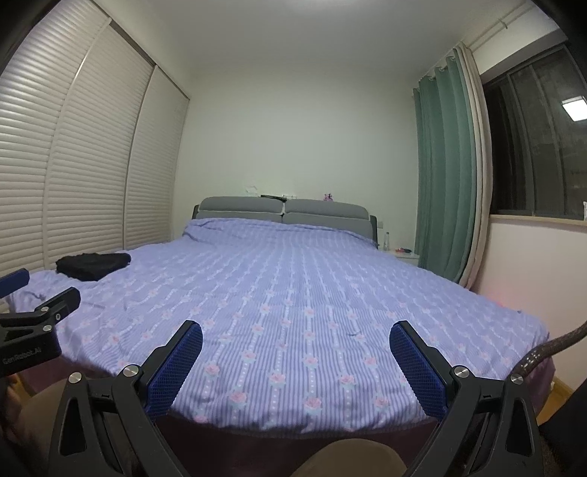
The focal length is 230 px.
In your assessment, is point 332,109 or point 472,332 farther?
point 332,109

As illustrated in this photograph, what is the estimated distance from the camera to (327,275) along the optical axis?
77.4 centimetres

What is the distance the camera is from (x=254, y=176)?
2.475 meters

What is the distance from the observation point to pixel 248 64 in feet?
7.704

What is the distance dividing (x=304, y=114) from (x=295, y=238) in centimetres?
161.3

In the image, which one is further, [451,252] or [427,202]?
[427,202]

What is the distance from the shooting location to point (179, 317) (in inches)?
15.27

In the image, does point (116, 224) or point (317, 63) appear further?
point (317, 63)

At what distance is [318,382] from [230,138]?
269.6cm

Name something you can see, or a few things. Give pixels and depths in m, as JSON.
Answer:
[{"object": "bed", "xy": [311, 281], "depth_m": 0.701}]

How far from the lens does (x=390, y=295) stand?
60.3 cm

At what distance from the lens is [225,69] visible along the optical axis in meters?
2.411

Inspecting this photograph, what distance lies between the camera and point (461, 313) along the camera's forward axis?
46.7 centimetres

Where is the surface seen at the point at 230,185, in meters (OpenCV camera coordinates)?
(-0.695, -0.594, 2.481)

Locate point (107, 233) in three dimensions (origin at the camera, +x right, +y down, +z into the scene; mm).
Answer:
(-1480, -72, 1405)

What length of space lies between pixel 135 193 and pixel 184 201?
2.449 feet

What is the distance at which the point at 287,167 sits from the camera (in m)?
2.467

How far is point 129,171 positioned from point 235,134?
4.215 ft
